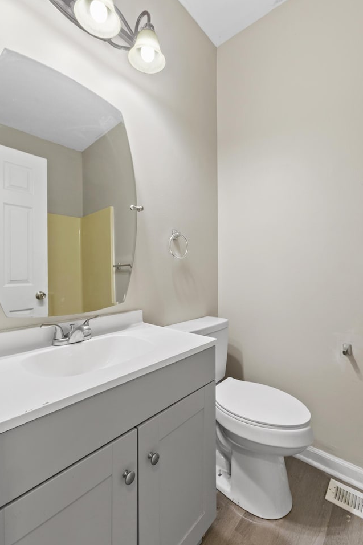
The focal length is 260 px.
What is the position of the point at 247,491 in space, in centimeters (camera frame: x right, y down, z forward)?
(30, 100, 118)

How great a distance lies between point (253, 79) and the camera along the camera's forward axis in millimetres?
1701

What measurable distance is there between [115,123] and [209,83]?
3.37ft

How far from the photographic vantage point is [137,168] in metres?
1.32

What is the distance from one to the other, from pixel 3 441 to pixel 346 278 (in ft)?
4.96

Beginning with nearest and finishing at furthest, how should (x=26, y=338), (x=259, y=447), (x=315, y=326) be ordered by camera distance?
1. (x=26, y=338)
2. (x=259, y=447)
3. (x=315, y=326)

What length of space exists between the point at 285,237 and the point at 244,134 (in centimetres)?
77

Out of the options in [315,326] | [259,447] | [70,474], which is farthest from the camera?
[315,326]

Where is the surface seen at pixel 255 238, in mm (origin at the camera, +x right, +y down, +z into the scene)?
(487, -223, 1696)

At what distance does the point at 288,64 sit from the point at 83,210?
1.52m

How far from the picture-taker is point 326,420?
142 centimetres

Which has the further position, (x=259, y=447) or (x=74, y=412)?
(x=259, y=447)

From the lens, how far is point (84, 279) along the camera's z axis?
1047 mm

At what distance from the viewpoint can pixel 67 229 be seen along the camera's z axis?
1.01m

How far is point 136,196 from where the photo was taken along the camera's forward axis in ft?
4.27

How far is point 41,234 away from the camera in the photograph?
3.07 feet

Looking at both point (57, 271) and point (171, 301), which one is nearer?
point (57, 271)

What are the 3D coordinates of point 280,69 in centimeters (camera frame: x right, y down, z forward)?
(61, -124, 158)

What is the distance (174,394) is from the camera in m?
0.83

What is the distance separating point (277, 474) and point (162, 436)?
720mm

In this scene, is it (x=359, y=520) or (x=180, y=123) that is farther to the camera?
(x=180, y=123)

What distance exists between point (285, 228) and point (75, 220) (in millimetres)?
1184

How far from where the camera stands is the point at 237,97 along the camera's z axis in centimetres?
178
